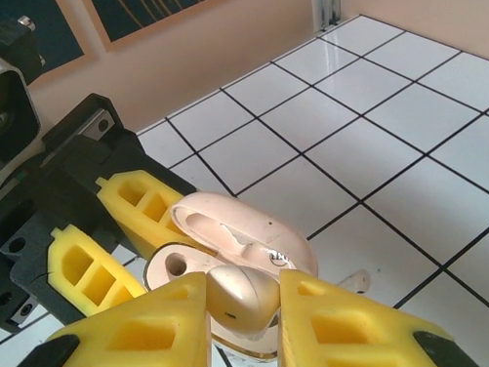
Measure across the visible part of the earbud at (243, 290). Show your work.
Physical size ≈ 1.6 cm
Edge pixels: (243, 266), (243, 336)
Size in the image = 336 - 266 = 70 px
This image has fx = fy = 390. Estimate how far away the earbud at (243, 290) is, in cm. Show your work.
Distance from the camera = focal length × physical size / size in the image = 390 × 1.6 / 70 = 8.9 cm
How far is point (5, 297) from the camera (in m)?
0.158
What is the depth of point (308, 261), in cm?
11.7
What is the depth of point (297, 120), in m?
0.526
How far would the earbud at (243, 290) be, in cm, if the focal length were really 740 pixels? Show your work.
Distance from the camera = focal length × physical size / size in the image = 740 × 1.6 / 70 = 16.9 cm
